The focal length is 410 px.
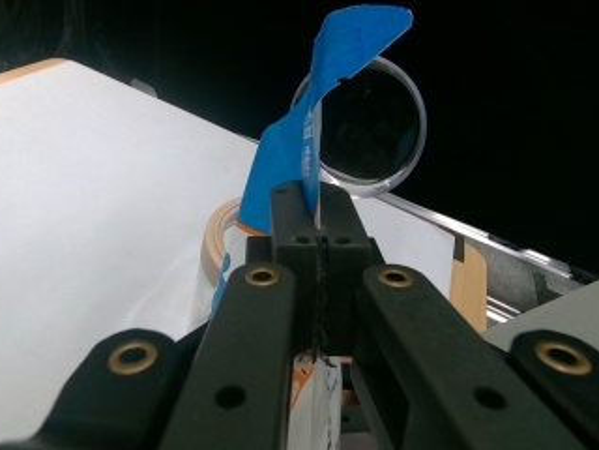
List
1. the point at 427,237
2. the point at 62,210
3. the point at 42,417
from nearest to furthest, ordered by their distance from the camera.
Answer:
1. the point at 42,417
2. the point at 62,210
3. the point at 427,237

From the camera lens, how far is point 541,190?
4.124ft

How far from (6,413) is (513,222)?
1.447 m

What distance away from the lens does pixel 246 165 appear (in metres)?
0.431

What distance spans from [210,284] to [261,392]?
16.3 centimetres

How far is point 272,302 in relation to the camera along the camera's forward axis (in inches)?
2.75

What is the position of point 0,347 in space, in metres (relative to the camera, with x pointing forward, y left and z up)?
(0.227, 0.175, -0.072)

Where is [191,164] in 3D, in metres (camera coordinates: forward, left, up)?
(0.408, 0.110, 0.062)

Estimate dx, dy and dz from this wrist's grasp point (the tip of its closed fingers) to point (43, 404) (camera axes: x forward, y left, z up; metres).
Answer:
(0.102, 0.144, -0.096)

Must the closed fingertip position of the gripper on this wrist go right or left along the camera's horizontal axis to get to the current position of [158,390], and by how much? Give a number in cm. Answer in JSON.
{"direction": "left", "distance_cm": 2.3}

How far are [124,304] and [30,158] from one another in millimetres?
181

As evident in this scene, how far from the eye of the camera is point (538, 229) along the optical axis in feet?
4.443

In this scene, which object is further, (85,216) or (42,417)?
(85,216)

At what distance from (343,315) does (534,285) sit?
5.717 feet

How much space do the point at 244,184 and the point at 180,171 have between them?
6.4cm

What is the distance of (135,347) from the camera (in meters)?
0.061

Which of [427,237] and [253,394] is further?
[427,237]

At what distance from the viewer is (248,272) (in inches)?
3.09

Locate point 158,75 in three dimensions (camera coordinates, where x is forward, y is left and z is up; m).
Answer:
(1.427, 0.507, 0.534)

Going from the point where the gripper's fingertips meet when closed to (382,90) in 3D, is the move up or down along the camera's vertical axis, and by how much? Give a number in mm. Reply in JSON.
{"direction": "up", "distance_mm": 77}

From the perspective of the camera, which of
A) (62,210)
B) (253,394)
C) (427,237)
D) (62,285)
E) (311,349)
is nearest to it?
(253,394)

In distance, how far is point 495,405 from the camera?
5.3cm

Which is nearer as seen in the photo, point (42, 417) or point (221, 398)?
point (221, 398)

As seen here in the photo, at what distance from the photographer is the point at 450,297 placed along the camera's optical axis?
1.271 feet

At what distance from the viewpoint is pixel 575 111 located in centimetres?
107.8

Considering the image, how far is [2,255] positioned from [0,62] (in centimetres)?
179.5

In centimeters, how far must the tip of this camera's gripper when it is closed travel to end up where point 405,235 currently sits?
32.9
